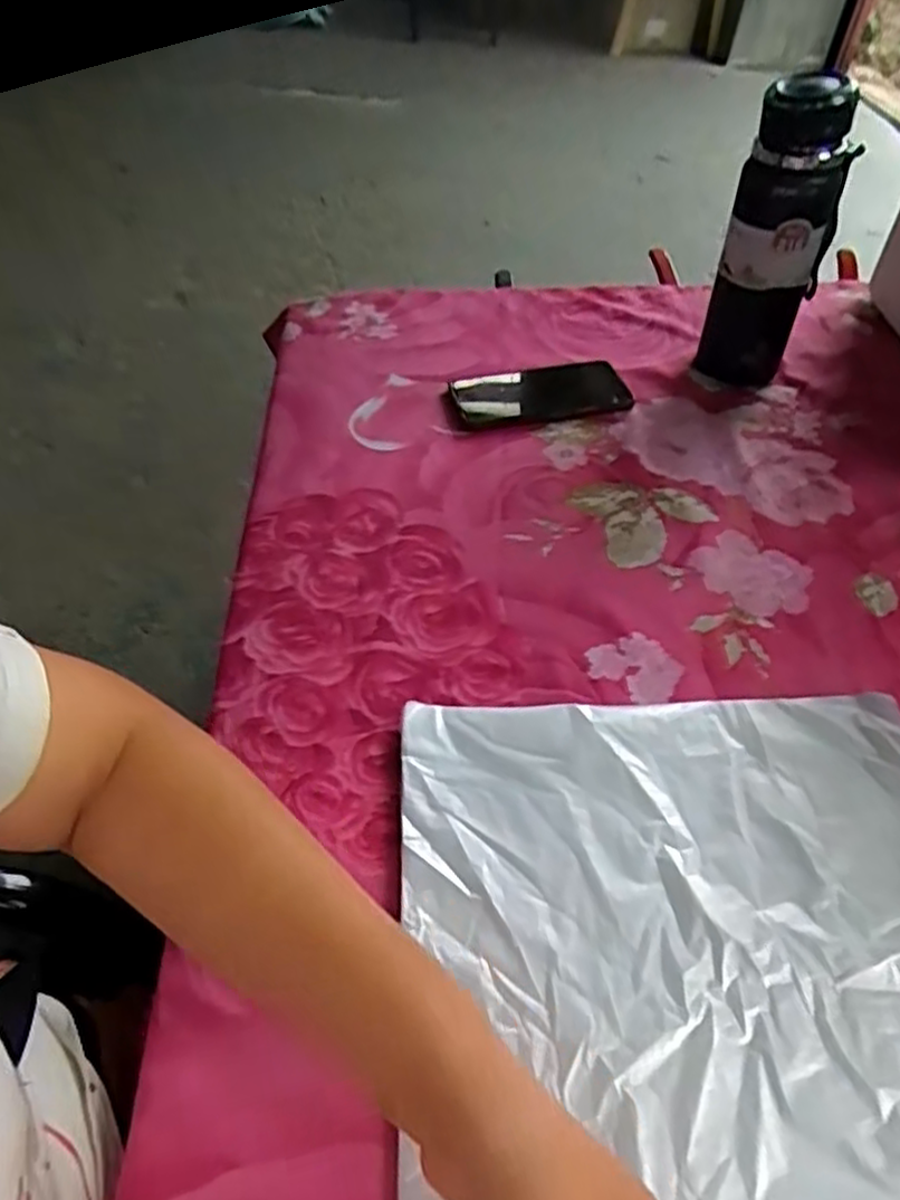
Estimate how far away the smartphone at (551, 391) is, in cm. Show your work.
Edge pixels: (452, 409), (626, 384)
Actual size across the view ≈ 16.7 cm
Apparent size = √((626 - 452)² + (409 - 384)²) = 176 px
Focal length ≈ 770 px
Depth = focal length · actual size / apparent size = 770 · 16.7 / 176 = 73.1 cm
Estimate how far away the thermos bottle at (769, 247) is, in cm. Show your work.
Edge pixels: (828, 69), (733, 385)
Actual size across the view ≈ 28.7 cm
Apparent size = √((828 - 733)² + (385 - 69)²) = 330 px
Depth = focal length · actual size / apparent size = 770 · 28.7 / 330 = 67.0 cm
